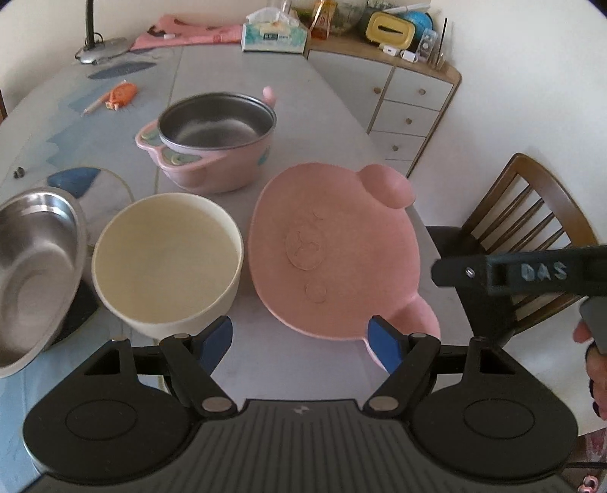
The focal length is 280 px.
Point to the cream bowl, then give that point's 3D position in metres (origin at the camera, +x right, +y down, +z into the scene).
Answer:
(167,261), at (-0.112, 0.008, 0.219)

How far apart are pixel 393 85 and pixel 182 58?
0.656 m

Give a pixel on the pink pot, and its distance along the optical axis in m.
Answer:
[216,140], 0.295 m

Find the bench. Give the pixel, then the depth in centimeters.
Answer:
(288, 113), 41.6 centimeters

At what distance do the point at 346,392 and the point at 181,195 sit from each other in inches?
8.01

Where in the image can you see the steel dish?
(34, 265)

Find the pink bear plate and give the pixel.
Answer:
(334, 250)

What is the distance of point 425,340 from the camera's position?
3.58 inches

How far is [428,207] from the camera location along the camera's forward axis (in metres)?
1.145

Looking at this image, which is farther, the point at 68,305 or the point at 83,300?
the point at 83,300

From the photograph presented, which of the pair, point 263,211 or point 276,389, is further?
point 263,211

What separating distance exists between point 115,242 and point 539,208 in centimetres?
95.9

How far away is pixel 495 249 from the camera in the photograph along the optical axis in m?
0.778

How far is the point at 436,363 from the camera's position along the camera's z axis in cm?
8.2

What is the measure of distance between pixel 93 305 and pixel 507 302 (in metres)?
0.967

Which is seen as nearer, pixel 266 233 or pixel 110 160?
pixel 266 233

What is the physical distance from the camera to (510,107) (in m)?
0.642

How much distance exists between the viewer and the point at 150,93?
0.405 m

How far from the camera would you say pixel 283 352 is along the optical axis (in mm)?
214

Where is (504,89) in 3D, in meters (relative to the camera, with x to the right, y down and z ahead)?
(0.672, -0.539, 0.635)

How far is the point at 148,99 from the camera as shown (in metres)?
0.391

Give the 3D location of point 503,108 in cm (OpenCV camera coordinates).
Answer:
(66.9, -47.6, 66.8)
